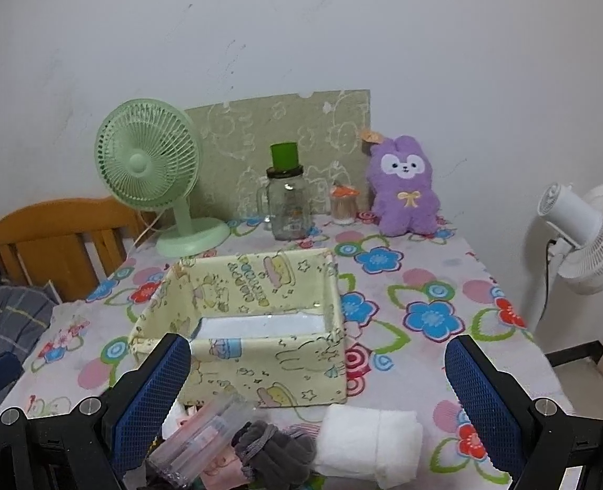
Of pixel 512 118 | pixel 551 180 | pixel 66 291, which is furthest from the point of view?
pixel 66 291

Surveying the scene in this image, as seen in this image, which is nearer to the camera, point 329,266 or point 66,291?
point 329,266

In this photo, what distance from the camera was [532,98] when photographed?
586 mm

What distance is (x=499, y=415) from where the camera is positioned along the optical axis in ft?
0.21

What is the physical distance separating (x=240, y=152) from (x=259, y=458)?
0.65m

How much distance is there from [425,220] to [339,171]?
23.3 centimetres

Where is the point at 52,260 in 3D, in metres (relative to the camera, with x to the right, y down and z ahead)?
(-0.840, 0.049, 0.855)

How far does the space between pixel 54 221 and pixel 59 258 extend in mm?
133

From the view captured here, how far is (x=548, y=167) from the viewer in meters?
0.65

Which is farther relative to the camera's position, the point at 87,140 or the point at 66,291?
the point at 66,291

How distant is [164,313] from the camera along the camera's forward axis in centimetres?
32.8

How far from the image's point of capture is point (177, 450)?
19.7cm

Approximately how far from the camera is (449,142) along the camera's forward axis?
0.66 meters

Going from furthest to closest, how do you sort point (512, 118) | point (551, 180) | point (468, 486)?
point (551, 180) > point (512, 118) > point (468, 486)

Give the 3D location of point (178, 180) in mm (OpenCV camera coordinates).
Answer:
(-220, -114, 542)

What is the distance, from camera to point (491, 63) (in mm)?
568

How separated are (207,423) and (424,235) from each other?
0.52 metres

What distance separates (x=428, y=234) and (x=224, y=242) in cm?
41.7

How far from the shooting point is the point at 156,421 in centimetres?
8.0

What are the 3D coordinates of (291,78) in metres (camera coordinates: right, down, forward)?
(-0.025, -0.359, 0.637)

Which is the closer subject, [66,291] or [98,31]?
[98,31]

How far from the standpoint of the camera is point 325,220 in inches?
28.30

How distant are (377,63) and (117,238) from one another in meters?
0.81
